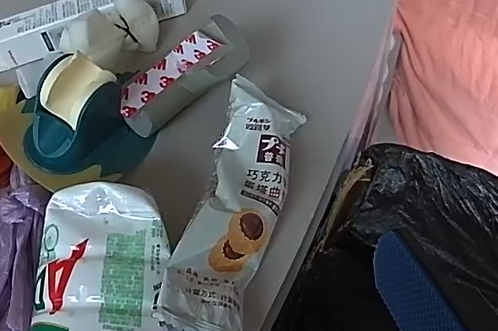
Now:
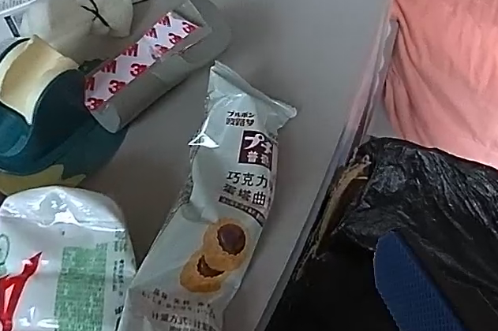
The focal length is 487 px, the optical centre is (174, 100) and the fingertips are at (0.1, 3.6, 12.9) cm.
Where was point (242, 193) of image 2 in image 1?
[260, 188]
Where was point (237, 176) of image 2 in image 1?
[256, 173]
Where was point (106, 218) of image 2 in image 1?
[144, 209]
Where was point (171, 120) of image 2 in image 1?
[196, 126]
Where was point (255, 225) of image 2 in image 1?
[271, 214]
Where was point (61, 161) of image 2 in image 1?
[99, 162]
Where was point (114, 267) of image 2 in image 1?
[151, 250]
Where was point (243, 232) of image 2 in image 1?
[261, 220]
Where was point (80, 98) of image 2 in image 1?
[116, 107]
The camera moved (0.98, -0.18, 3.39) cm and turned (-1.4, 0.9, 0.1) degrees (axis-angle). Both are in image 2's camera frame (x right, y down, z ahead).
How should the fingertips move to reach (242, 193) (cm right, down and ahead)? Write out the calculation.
Match in image 1: (260, 188)
Lens distortion: small
Corrected for the turn = (260, 188) rotated by (1.4, -0.9, -0.1) degrees = (252, 175)
Parallax in y = 175 − 193 = -18 px
Pixels from centre = 175 − 100 = 75 px
Depth = (focal length × move down − pixels from centre × move ahead) / parallax = (487 × (-0.18) − 75 × 3.39) / (-18) = (-87.66 − 254.25) / (-18) = -341.91 / (-18) = 19.0 cm
Right of the camera = (x − centre x) × depth / focal length = (242 − 174) × 19.0 / 487 = 2.7 cm
Down from the camera = (y − centre y) × depth / focal length = (193 − 100) × 19.0 / 487 = 3.6 cm
Offset = (right, down, depth) − fingertips = (2.7, 3.6, 19.0) − (0.1, 3.6, 12.9) = (2.6, 0.0, 6.1) cm
Between the fingers? no
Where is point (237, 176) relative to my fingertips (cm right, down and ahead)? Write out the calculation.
Match in image 1: (256, 173)
Lens distortion: small
Corrected for the turn = (256, 173) rotated by (1.4, -0.9, -0.1) degrees = (248, 161)
Parallax in y = 161 − 176 = -15 px
Pixels from centre = 161 − 100 = 61 px
Depth = (focal length × move down − pixels from centre × move ahead) / parallax = (487 × (-0.18) − 61 × 3.39) / (-15) = (-87.66 − 206.79) / (-15) = -294.45 / (-15) = 19.6 cm
Right of the camera = (x − centre x) × depth / focal length = (237 − 174) × 19.6 / 487 = 2.5 cm
Down from the camera = (y − centre y) × depth / focal length = (176 − 100) × 19.6 / 487 = 3.1 cm
Offset = (right, down, depth) − fingertips = (2.5, 3.1, 19.6) − (0.1, 3.6, 12.9) = (2.4, -0.5, 6.7) cm
Between the fingers? no
